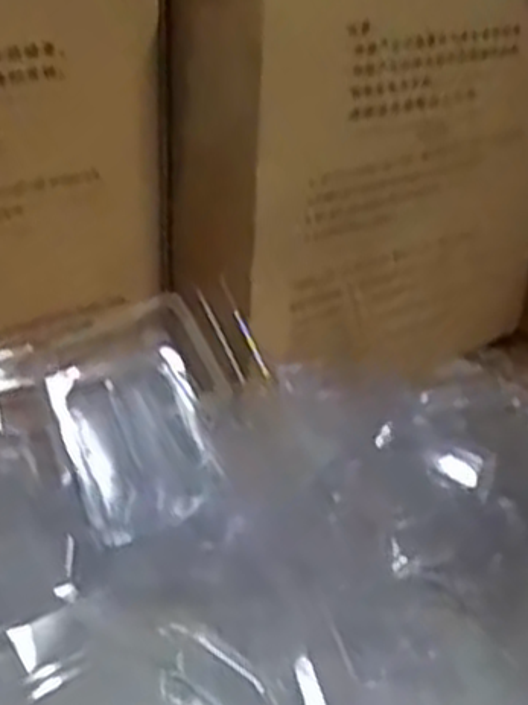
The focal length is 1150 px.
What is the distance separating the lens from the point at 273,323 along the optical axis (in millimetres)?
664

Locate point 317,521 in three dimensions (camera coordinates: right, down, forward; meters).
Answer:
(0.026, 0.083, 0.563)

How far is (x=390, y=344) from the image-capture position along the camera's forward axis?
75.6cm

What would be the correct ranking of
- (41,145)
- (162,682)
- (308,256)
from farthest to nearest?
(308,256) > (41,145) > (162,682)

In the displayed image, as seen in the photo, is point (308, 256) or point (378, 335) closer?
point (308, 256)

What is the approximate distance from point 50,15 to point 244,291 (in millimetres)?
179

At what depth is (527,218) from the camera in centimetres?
80.4

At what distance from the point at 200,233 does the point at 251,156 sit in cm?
6.0

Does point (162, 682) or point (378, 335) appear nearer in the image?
point (162, 682)

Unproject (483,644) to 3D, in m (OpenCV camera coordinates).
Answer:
(0.099, 0.132, 0.519)

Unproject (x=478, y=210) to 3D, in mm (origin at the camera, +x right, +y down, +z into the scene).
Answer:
(141, -93, 767)

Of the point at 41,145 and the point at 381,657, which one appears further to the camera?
the point at 41,145

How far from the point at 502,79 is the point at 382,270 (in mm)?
141

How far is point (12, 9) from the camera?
57.6 centimetres

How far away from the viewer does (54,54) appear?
0.593 m

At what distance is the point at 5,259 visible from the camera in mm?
602

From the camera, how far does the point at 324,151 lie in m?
0.648

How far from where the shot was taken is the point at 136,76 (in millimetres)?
625

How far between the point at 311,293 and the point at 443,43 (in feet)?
0.548

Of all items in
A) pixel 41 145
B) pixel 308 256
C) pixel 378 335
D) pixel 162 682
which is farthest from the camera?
pixel 378 335

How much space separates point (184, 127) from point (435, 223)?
7.28 inches

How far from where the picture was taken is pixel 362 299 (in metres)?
0.719

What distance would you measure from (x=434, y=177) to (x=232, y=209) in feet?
0.475
